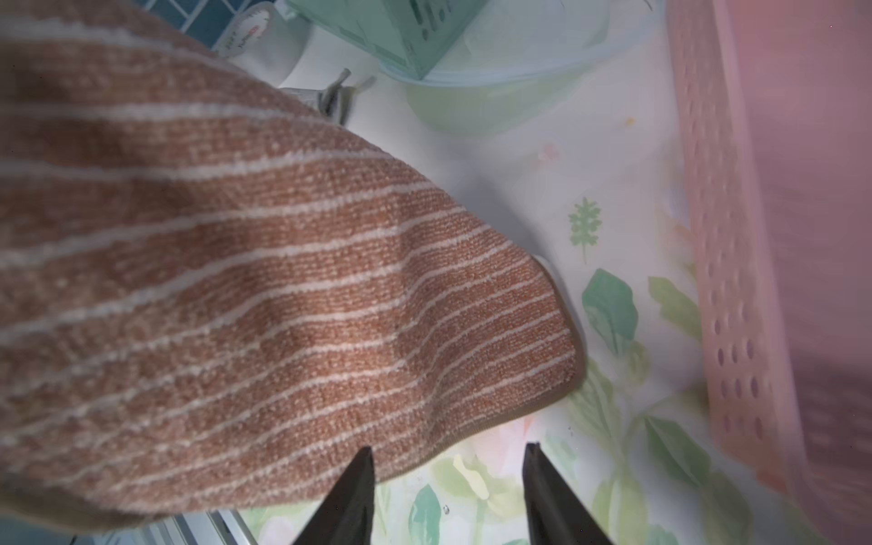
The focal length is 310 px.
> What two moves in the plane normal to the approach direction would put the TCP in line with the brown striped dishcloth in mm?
63 to the left, 32 up
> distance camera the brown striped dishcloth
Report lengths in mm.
107
